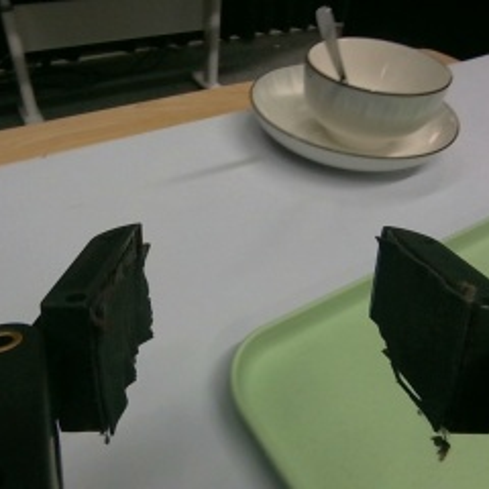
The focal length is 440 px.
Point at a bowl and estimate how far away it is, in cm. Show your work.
Pixel: (377, 106)
Opposite edges: (304, 91), (447, 91)
Size in pixels = 447 - 304 = 143 px
True size ≈ 10.5 cm
Distance from the camera = focal length × true size / size in pixels = 440 × 10.5 / 143 = 32.3 cm
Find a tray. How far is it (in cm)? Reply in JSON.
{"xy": [335, 422], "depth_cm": 20.2}
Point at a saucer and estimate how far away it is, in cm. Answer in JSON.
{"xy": [392, 153], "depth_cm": 35.5}
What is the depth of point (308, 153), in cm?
34.4
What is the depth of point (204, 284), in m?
0.266
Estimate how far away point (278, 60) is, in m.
2.225
